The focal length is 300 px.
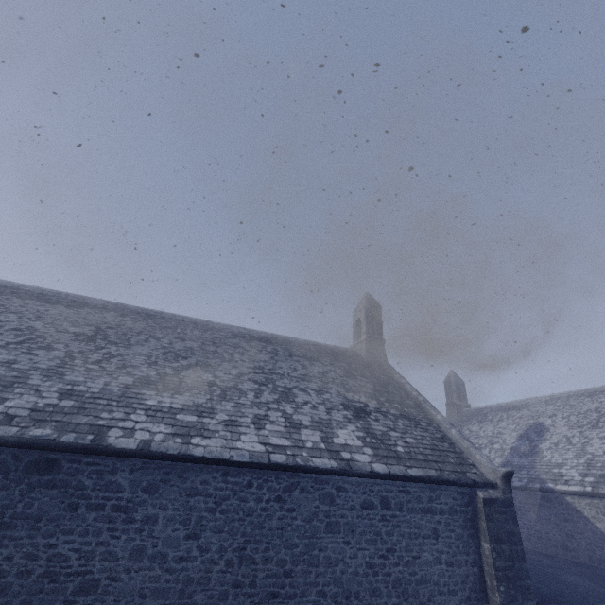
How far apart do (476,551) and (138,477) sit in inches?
372

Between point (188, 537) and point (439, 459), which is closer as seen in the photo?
point (188, 537)

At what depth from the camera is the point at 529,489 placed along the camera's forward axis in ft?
54.4

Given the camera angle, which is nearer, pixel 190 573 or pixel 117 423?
pixel 190 573

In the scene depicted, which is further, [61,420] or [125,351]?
[125,351]

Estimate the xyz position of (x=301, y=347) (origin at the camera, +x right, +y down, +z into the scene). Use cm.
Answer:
(-7, 236, 1590)

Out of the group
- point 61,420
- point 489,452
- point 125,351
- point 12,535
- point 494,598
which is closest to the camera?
point 12,535

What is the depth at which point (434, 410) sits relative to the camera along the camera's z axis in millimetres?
12711

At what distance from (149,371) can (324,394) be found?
6344 mm

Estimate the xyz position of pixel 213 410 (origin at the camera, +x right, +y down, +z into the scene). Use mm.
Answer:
(-2679, 3245, 9070)

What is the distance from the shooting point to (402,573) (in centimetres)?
782

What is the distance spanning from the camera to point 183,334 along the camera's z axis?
1362cm

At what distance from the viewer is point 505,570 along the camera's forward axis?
8328mm

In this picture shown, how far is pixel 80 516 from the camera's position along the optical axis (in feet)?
20.8

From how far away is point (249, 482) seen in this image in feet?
24.9

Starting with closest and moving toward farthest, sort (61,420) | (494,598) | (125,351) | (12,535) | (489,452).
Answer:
(12,535) < (61,420) < (494,598) < (125,351) < (489,452)

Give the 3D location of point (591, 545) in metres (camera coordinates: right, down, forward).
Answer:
(13.19, 11.11, 13.81)

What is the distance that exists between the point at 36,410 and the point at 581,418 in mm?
26631

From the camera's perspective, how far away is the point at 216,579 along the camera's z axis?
661 cm

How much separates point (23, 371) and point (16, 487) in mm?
3374

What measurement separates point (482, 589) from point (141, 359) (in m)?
12.3

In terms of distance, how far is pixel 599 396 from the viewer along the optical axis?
63.8ft

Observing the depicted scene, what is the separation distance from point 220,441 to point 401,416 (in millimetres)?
7272
